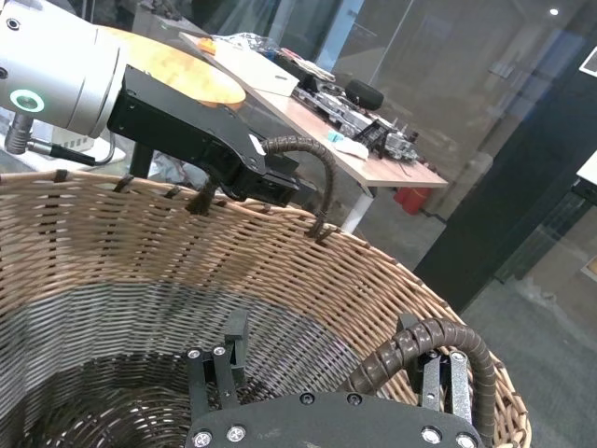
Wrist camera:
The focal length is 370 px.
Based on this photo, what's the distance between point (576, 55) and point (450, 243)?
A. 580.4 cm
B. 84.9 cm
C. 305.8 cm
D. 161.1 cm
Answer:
B
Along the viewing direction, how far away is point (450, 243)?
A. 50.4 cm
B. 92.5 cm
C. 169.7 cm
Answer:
C
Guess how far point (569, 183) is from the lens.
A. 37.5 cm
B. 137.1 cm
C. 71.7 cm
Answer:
B
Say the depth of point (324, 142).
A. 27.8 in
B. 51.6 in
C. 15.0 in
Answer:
B
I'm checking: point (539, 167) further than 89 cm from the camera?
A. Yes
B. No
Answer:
A
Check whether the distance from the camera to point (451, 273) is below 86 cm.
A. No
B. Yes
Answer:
A
